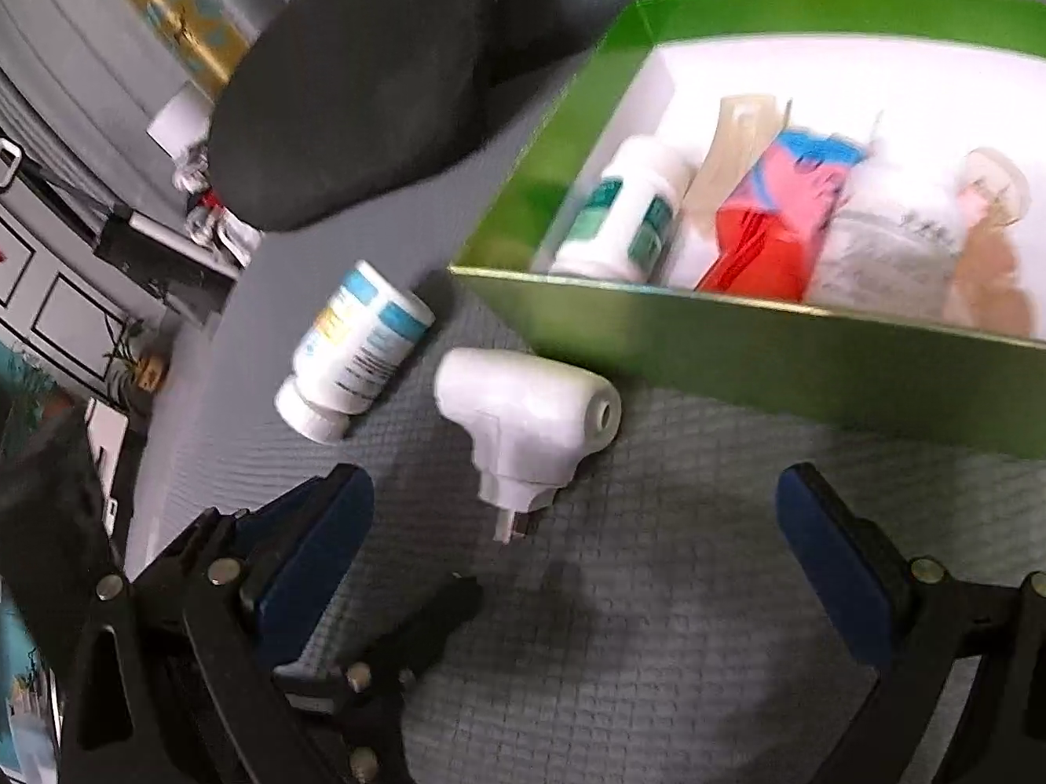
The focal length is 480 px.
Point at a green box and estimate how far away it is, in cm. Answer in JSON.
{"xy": [853, 360], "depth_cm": 10.6}
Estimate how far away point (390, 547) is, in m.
0.196
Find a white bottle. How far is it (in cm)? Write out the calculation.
Pixel: (625, 211)
Edges: (589, 197), (667, 240)
Size in pixels = sqrt((667 - 589)^2 + (240 - 197)^2) = 89 px
Actual size ≈ 3.7 cm
Distance from the camera = focal length * actual size / size in pixels = 480 * 3.7 / 89 = 20.0 cm
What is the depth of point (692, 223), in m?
0.209
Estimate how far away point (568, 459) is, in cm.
16.0
